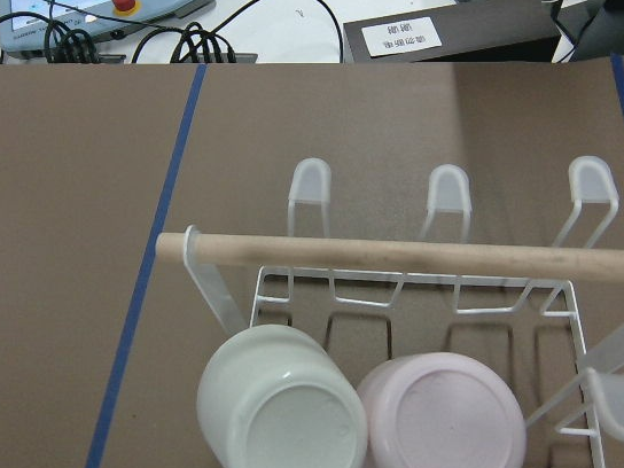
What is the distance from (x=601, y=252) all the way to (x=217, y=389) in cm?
17.5

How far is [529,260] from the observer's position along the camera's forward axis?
219 millimetres

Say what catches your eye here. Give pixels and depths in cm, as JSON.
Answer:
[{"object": "white cup", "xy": [283, 426], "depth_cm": 20.6}, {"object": "pink cup", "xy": [438, 426], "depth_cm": 20.4}]

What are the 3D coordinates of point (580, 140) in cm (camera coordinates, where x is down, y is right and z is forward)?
(-8.1, 23.3, 45.5)

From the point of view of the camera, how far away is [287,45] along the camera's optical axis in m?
0.689

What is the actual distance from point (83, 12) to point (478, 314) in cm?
64.3

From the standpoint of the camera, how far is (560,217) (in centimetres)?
42.2

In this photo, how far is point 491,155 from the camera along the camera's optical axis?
0.455 meters

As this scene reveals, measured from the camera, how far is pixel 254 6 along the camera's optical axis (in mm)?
732

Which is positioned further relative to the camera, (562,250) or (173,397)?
(173,397)

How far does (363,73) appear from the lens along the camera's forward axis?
513 mm

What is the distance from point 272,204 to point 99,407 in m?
0.200

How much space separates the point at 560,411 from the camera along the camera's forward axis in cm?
35.1

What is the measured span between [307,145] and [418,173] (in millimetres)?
102

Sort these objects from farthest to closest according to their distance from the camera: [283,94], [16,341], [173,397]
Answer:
[283,94]
[16,341]
[173,397]

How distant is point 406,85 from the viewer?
502 millimetres

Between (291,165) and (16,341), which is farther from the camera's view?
(291,165)

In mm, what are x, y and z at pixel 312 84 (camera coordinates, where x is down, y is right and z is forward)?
(-146, 1, 512)
